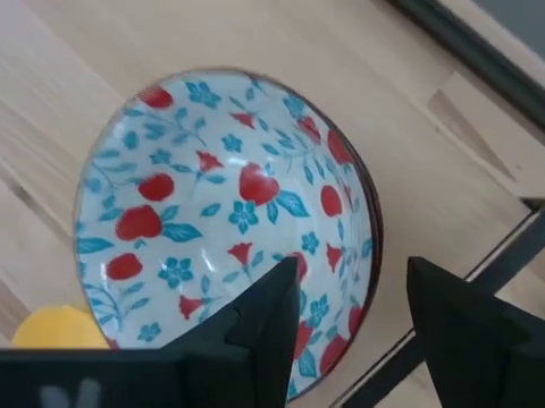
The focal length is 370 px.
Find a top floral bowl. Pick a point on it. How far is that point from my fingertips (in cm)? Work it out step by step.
Where the fingertips would meet: at (354, 269), depth ≈ 10.9 cm
Top floral bowl: at (227, 187), depth ≈ 16.5 cm
Forward = object depth - fingertip depth = 16.5 - 10.9 = 5.6 cm
Right of the fingertips ≈ -5.1 cm
Down from the fingertips ≈ -2.7 cm
Distance = sqrt(forward^2 + right^2 + down^2) = sqrt(5.6^2 + (-5.1)^2 + (-2.7)^2) = 8.0 cm
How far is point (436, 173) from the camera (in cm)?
19.4
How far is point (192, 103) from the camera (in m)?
0.141
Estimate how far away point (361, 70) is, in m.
0.199
